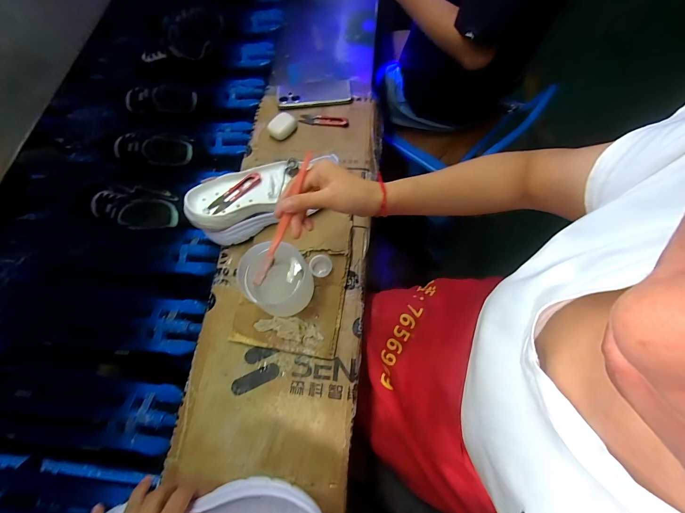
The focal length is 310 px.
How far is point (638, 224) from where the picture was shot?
210 mm

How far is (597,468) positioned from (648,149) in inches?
8.59

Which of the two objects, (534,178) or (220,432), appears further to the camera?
(220,432)

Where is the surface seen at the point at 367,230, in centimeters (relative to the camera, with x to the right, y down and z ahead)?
(4.3, -4.5, 53.8)

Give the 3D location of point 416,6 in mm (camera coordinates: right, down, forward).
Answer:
(144, -488, 600)

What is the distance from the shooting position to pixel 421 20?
0.613 meters

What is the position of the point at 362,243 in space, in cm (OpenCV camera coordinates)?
(3.5, -2.3, 53.1)

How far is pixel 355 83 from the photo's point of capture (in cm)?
68.4

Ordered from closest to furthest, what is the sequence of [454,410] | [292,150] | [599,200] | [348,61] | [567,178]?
[599,200]
[567,178]
[454,410]
[292,150]
[348,61]

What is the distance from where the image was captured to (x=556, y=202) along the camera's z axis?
0.362 m

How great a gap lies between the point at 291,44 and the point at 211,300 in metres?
0.676

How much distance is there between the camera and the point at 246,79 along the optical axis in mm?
784

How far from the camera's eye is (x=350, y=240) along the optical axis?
0.524 meters

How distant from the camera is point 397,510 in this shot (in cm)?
50.3

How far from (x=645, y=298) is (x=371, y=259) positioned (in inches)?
47.76

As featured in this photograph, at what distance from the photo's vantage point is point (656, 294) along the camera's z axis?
0.061 m

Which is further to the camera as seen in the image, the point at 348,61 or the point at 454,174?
the point at 348,61

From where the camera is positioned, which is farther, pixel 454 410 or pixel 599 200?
pixel 454 410

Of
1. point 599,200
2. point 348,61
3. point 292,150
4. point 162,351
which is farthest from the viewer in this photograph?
point 348,61

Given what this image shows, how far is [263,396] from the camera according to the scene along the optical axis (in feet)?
1.446

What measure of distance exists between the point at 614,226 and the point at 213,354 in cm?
49.2

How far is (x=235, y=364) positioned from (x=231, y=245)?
194 millimetres

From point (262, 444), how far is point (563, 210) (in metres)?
0.485
